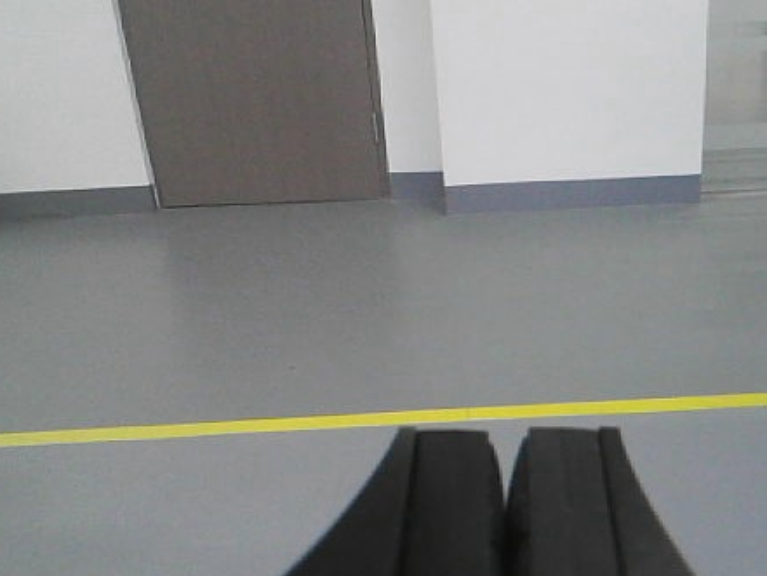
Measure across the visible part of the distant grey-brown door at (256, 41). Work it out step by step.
Physical span ≈ 89.6 cm
Edge pixels: (129, 55), (373, 30)
Span in the image = sqrt((373 - 129)^2 + (55 - 30)^2) = 245 px
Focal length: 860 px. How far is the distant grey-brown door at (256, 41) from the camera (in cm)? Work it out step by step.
Depth = focal length * physical span / span in the image = 860 * 89.6 / 245 = 314.5 cm
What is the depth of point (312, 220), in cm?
319.7
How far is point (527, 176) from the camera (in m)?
3.147
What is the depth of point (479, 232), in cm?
297.4
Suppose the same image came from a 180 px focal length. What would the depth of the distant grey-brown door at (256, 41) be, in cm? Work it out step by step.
Depth = focal length * physical span / span in the image = 180 * 89.6 / 245 = 65.8 cm
